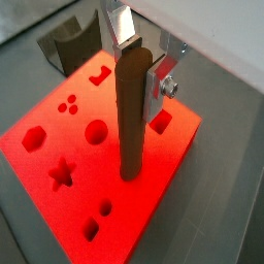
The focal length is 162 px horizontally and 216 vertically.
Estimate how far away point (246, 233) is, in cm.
22.9
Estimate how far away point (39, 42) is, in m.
0.398
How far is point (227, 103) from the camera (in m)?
0.339
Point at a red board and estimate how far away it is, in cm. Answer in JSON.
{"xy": [134, 206], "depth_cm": 20.0}
